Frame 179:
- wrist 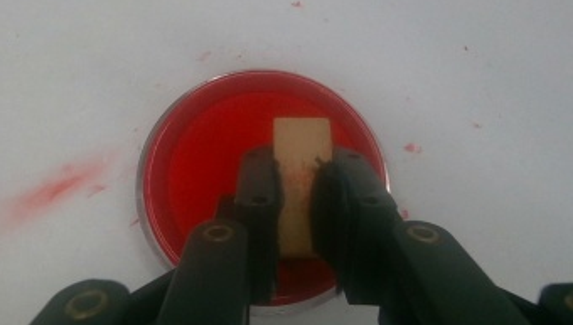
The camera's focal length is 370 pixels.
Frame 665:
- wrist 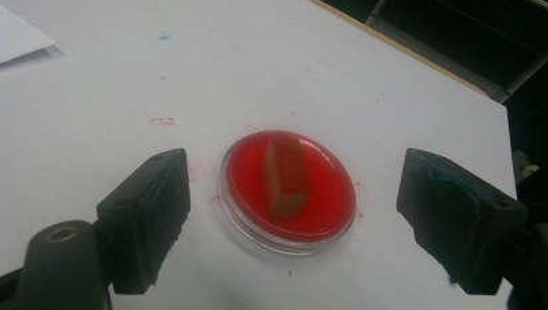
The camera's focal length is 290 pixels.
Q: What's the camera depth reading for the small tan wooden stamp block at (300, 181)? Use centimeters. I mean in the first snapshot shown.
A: Somewhere near 9.2 centimeters.
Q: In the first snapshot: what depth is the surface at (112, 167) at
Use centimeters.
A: Depth: 12.3 centimeters.
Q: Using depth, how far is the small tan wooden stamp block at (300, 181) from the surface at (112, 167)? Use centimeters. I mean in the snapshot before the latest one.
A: Estimated: 7.1 centimeters.
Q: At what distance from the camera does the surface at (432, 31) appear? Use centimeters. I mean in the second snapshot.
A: Roughly 140.1 centimeters.
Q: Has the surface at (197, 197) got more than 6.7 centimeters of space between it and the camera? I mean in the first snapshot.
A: Yes
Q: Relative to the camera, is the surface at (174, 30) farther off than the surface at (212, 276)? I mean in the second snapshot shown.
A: Yes
